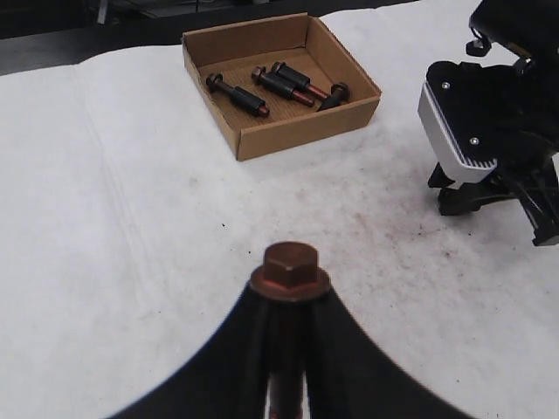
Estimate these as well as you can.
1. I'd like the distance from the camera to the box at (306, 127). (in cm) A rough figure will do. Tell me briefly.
Somewhere near 41 cm.
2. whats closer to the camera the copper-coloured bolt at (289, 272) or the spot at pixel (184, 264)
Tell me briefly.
The copper-coloured bolt at (289, 272) is closest.
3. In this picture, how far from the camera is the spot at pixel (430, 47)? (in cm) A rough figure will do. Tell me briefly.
It's 56 cm away.
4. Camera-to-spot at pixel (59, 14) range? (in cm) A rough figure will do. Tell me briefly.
146 cm from the camera.
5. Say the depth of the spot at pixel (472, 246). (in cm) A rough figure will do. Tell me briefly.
Estimated at 38 cm.
